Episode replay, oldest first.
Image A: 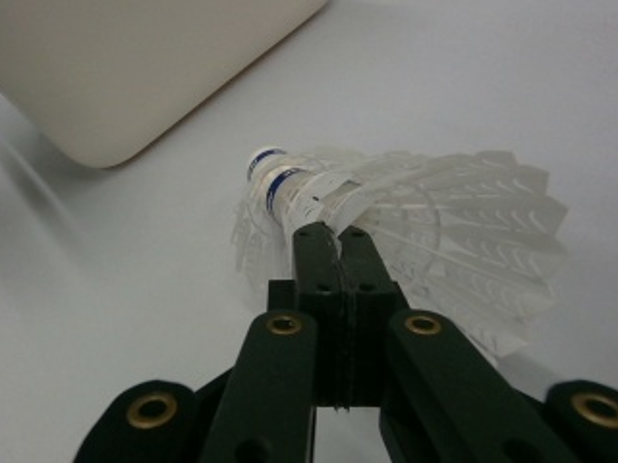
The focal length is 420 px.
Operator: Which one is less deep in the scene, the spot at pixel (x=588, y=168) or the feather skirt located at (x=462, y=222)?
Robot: The feather skirt located at (x=462, y=222) is in front.
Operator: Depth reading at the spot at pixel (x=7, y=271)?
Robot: 236 mm from the camera.
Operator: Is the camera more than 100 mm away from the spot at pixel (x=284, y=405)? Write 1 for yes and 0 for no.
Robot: 0
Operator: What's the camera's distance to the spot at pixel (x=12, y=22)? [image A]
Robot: I'd estimate 190 mm.
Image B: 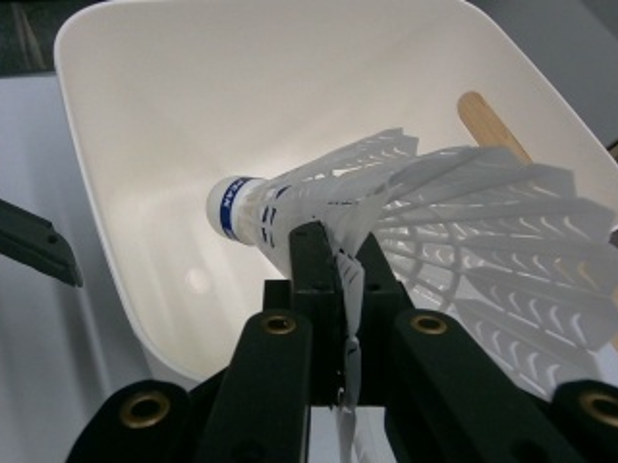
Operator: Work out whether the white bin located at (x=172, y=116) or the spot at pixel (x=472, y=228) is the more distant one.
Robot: The white bin located at (x=172, y=116) lies farther out.
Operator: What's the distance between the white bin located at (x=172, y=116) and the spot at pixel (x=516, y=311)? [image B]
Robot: Looks like 221 mm.
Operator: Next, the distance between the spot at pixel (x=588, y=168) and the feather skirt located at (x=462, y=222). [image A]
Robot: roughly 88 mm
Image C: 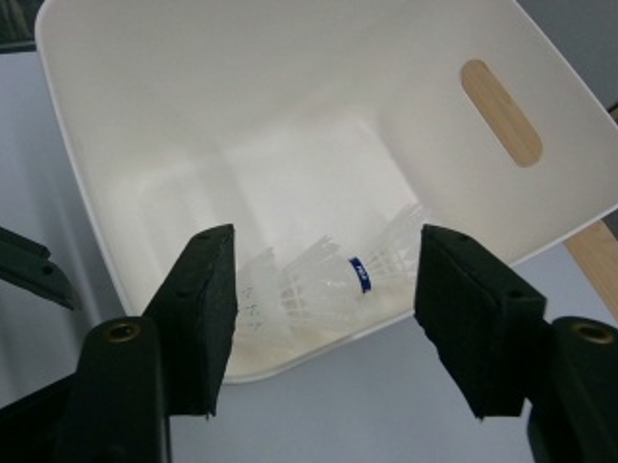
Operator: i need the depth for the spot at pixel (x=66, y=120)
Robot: 146 mm from the camera.
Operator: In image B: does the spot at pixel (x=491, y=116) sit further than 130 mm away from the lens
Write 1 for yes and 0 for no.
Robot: 1
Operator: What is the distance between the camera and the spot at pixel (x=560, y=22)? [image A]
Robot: Somewhere near 237 mm.
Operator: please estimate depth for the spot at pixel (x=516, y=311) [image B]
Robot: Around 131 mm.
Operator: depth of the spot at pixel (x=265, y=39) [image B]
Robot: 245 mm or so.
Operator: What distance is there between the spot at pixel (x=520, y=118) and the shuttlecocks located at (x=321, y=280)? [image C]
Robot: Just about 163 mm.
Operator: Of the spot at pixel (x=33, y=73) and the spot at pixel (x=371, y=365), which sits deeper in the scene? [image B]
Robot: The spot at pixel (x=33, y=73) is the more distant one.
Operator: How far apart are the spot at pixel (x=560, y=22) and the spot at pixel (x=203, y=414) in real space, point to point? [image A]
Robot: Roughly 275 mm in a straight line.
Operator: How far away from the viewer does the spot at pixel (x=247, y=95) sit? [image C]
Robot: About 290 mm.
